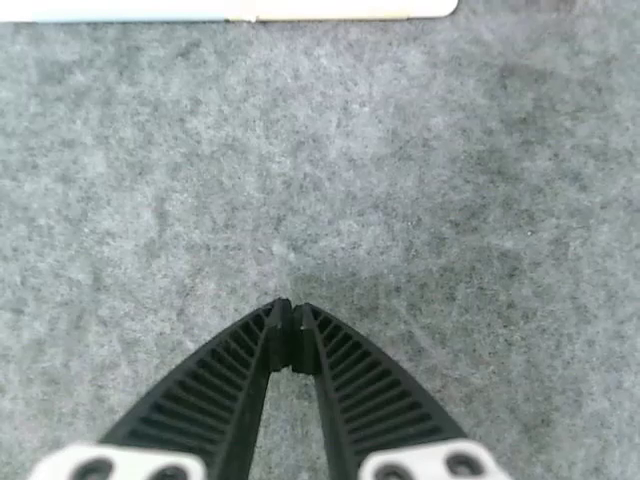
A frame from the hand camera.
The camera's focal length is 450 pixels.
1. How far from the camera would you say the spot at pixel (420, 226) is (cm)? No need to be exact. Answer in JSON.
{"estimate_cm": 16}
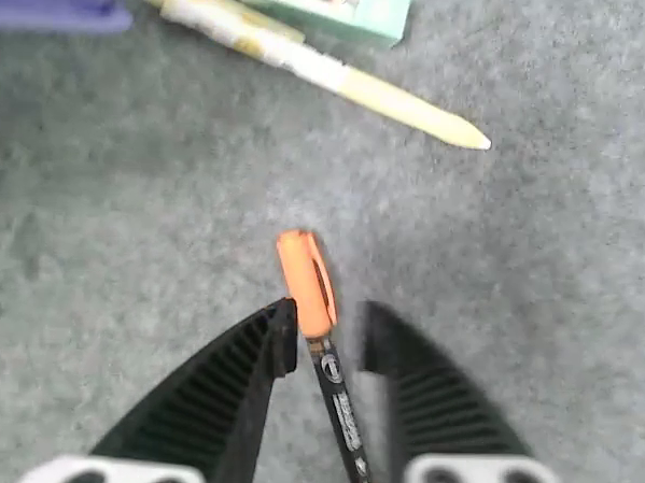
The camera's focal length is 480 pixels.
2. How far from the camera would you say the orange-capped black pen at pixel (308, 274) is (cm)? No need to be exact. Answer in JSON.
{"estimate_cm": 19}
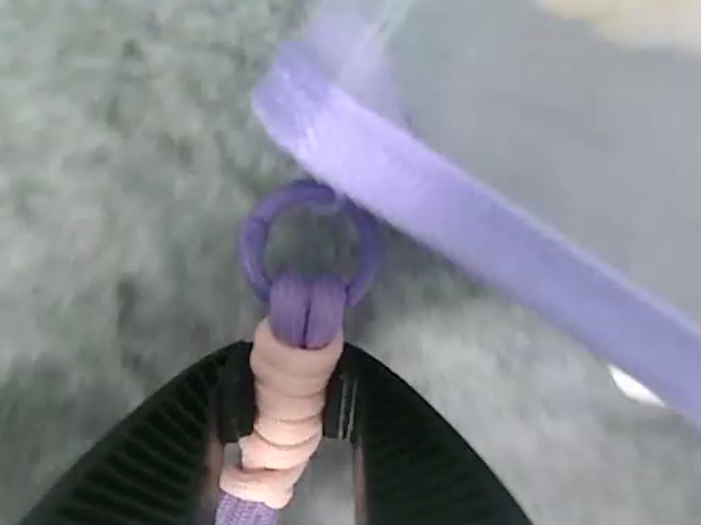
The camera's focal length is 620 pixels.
3. How far from the camera would you say the spot at pixel (672, 245) is (cm)? No need to be exact. Answer in JSON.
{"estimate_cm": 13}
